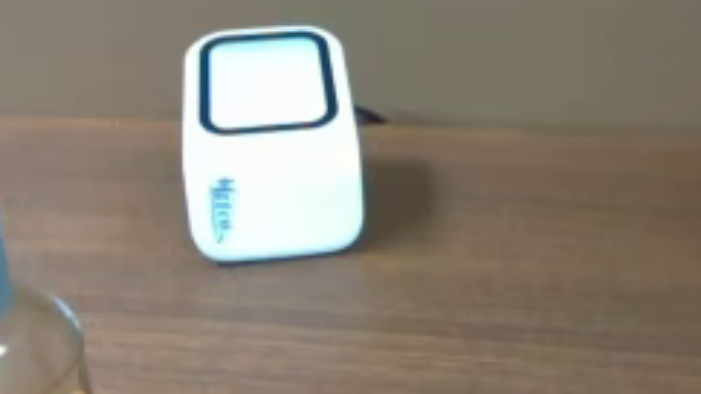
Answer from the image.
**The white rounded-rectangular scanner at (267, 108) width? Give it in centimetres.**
9 centimetres

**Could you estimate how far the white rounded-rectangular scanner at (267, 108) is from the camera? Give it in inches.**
20 inches

